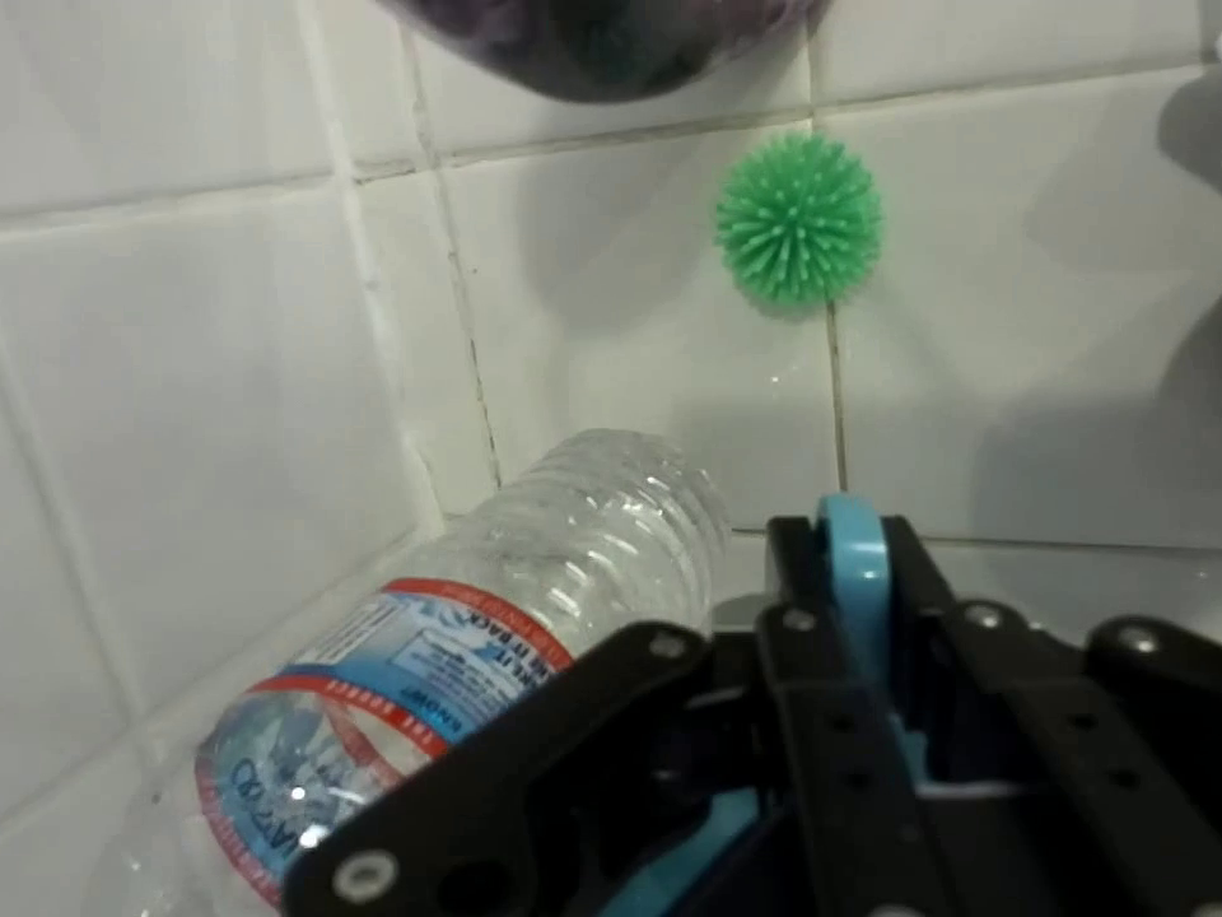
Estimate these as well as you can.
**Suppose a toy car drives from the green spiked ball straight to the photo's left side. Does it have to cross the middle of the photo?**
yes

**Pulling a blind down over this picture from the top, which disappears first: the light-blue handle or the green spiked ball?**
the green spiked ball

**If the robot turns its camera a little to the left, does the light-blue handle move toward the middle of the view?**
no

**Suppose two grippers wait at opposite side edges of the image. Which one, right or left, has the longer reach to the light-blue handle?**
left

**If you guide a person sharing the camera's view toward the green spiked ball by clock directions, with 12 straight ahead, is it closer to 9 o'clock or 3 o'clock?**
3 o'clock

